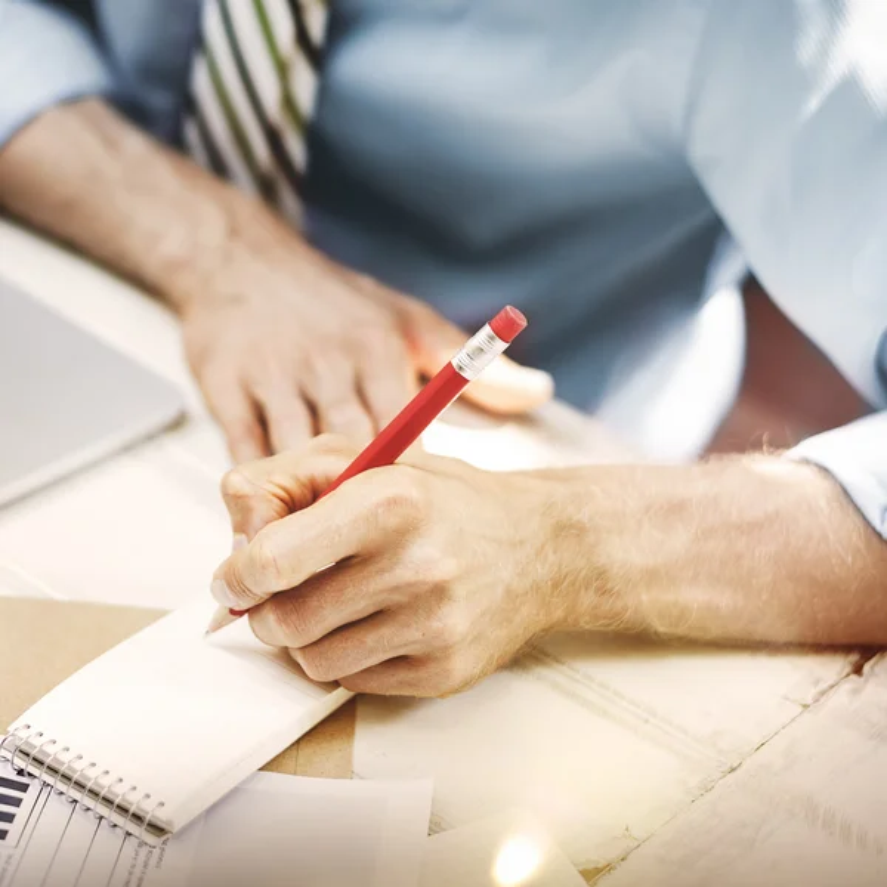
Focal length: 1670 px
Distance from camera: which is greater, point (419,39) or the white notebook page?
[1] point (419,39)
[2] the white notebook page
[1] point (419,39)
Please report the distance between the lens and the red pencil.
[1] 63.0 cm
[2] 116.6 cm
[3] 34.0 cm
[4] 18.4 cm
[1] 63.0 cm
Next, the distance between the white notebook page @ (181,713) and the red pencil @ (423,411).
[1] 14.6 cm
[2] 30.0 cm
[1] 14.6 cm
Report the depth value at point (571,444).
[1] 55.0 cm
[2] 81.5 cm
[2] 81.5 cm
